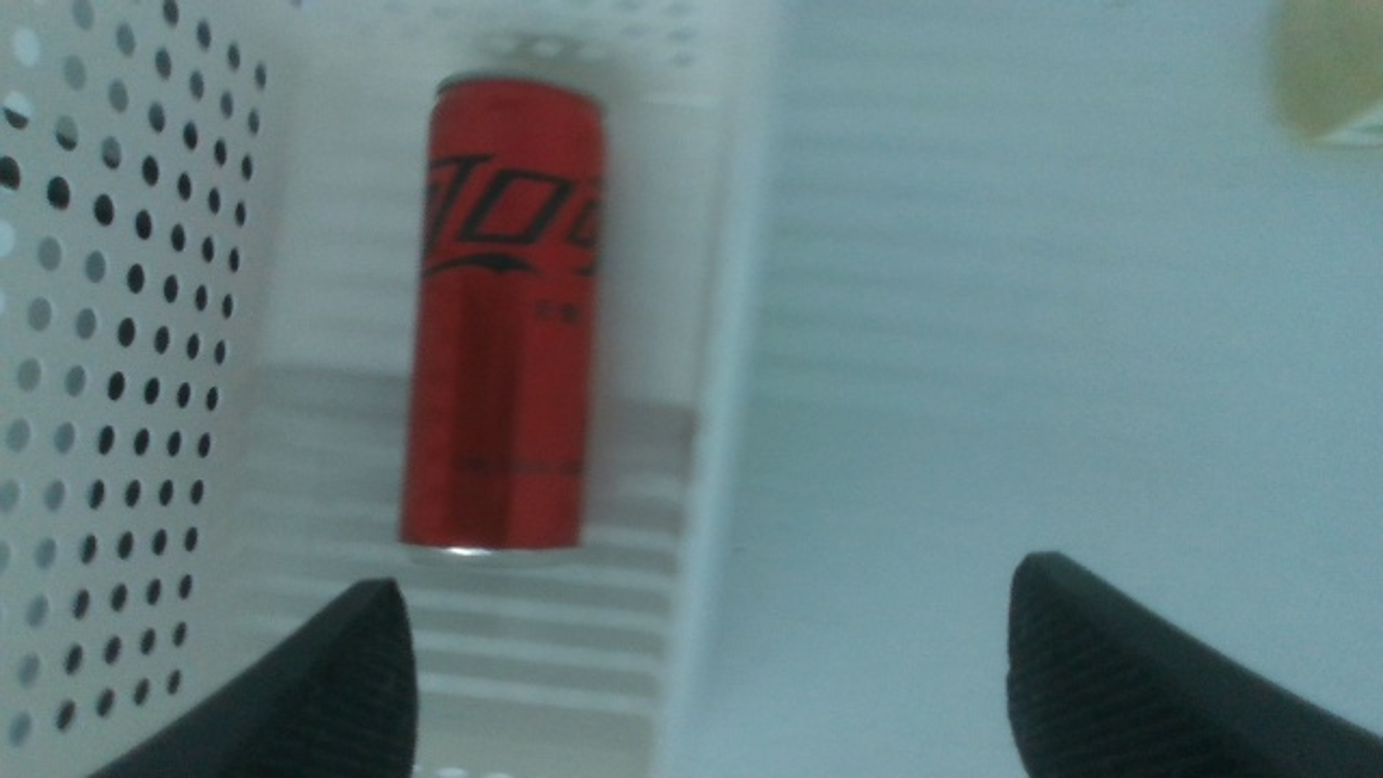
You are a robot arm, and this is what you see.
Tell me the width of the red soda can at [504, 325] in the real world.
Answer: I'd say 52 mm.
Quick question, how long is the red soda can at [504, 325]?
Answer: Somewhere around 137 mm.
